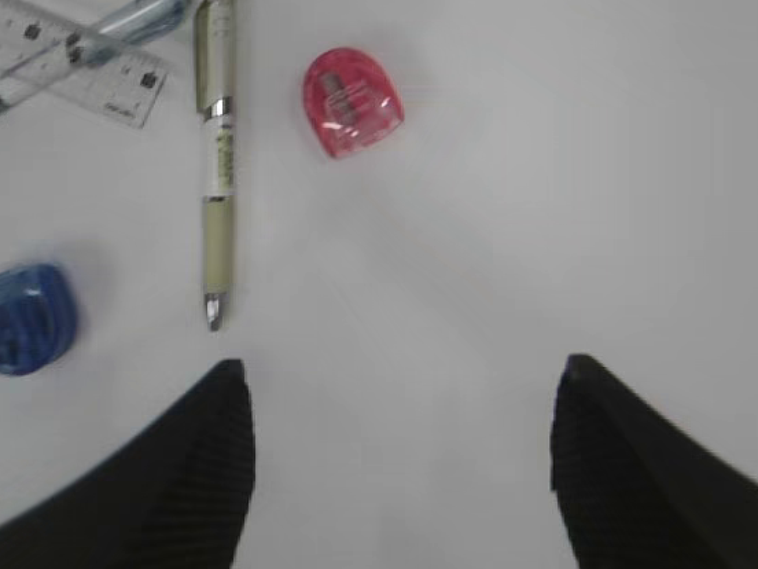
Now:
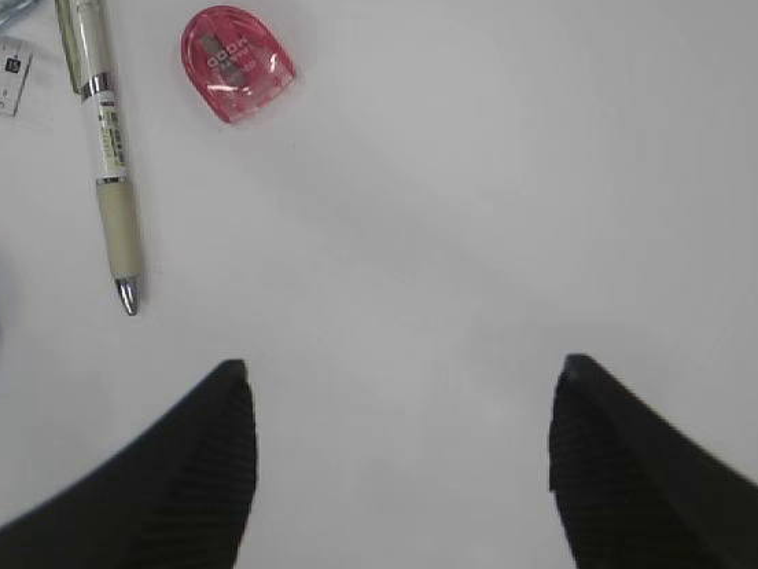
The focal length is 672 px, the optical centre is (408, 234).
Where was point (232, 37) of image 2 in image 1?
[352, 79]
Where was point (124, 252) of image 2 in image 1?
[218, 268]
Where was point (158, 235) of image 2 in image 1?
[251, 256]
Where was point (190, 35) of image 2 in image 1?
[313, 72]
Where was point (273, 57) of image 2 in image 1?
[386, 100]
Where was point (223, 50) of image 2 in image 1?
[341, 90]
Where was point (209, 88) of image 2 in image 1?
[321, 125]
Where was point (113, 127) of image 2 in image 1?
[228, 149]
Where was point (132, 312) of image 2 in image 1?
[214, 327]
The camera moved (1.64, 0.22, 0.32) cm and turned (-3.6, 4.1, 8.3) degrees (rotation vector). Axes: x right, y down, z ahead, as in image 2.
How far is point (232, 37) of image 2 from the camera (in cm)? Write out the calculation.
In image 1: (352, 79)
Lens distortion: small
Without the rotation = (352, 79) rotated by (3.6, -4.1, -8.3) degrees = (276, 46)
Disparity in x = 276 − 232 = 44 px
Pixels from centre = 276 − 408 = -132 px
Depth = (focal length × move right − pixels from centre × move ahead) ÷ disparity = (672 × 1.64 − (-132) × 0.32) ÷ 44 = (1102.08 − (-42.24)) ÷ 44 = 1144.32 ÷ 44 = 26.0 cm
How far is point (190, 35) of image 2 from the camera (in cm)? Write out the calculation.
In image 1: (313, 72)
Lens distortion: small
Without the rotation = (313, 72) rotated by (3.6, -4.1, -8.3) degrees = (235, 44)
Disparity in x = 235 − 190 = 45 px
Pixels from centre = 235 − 408 = -173 px
Depth = (focal length × move right − pixels from centre × move ahead) ÷ disparity = (672 × 1.64 − (-173) × 0.32) ÷ 45 = (1102.08 − (-55.36)) ÷ 45 = 1157.44 ÷ 45 = 25.7 cm
